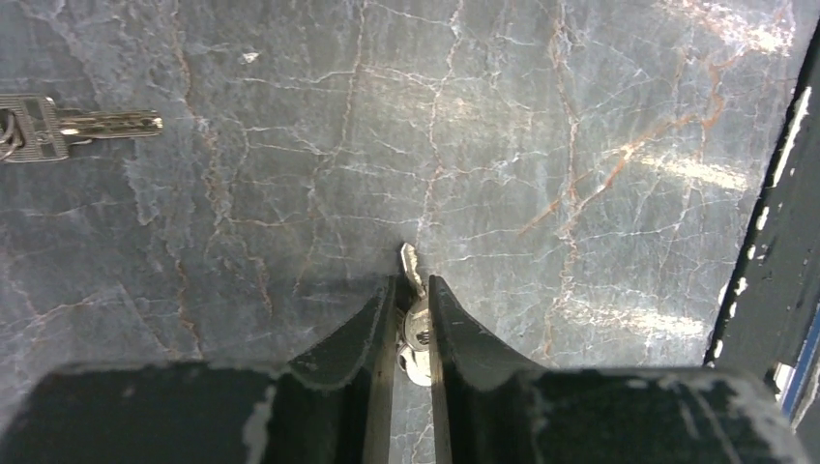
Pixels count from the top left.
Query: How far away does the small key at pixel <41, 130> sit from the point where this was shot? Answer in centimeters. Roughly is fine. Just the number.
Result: 11
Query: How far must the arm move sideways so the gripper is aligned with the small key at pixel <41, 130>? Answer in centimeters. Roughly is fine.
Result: left 10
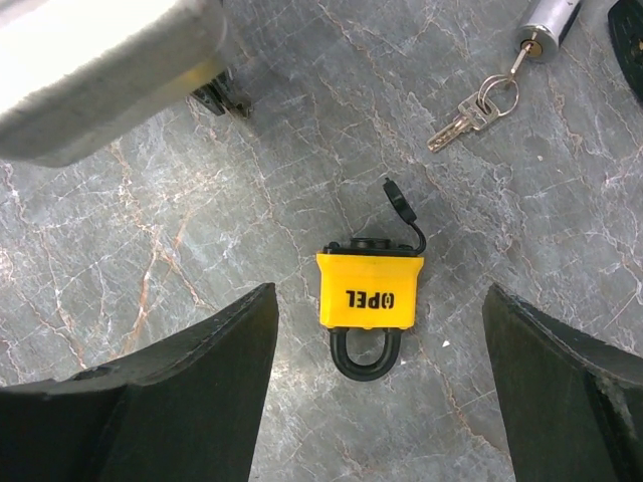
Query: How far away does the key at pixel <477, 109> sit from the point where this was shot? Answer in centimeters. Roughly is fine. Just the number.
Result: 23
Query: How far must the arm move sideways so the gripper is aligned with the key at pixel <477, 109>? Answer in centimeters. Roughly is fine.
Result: right 5
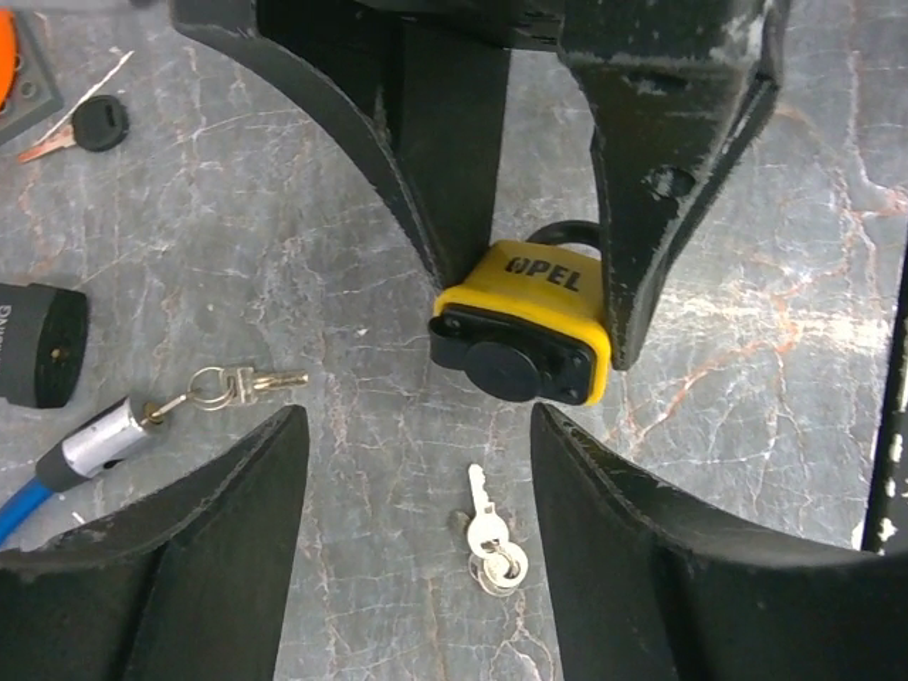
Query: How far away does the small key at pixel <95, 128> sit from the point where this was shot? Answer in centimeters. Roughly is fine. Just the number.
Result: 30
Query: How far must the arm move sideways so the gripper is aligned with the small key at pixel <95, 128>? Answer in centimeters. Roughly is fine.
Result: left 16
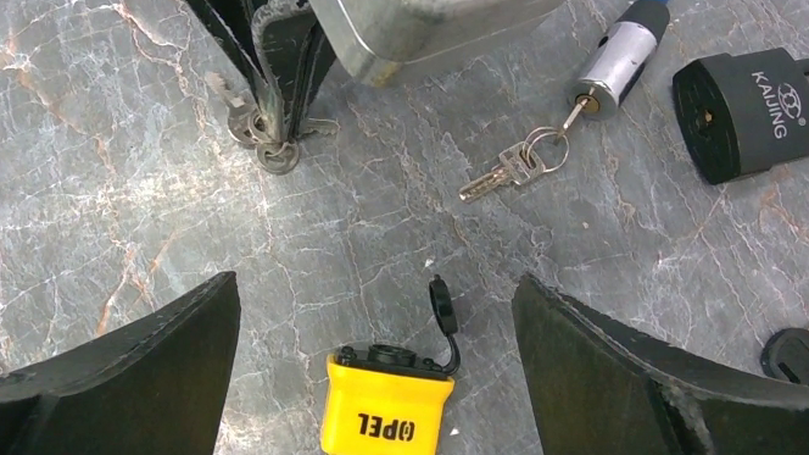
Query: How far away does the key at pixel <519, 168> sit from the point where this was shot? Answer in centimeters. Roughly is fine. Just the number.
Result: 24
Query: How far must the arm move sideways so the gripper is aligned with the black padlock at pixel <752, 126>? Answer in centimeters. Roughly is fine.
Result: right 16
